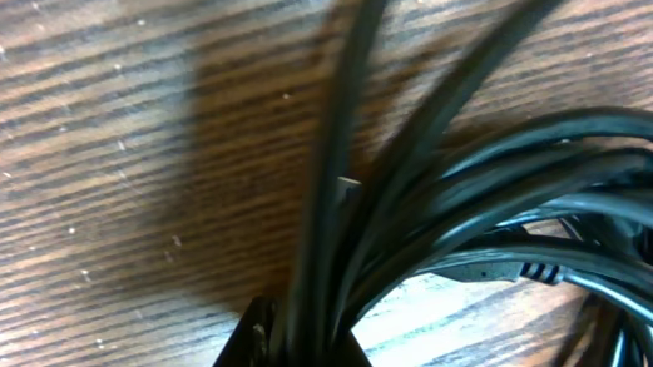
Of the two, the spot at (9,248) and the spot at (520,335), the farther is the spot at (520,335).
In the real scene, the spot at (483,183) and the spot at (9,248) are separated by 4 inches, point to point.
Along the camera's viewing axis, the spot at (120,360) is 4 inches out.
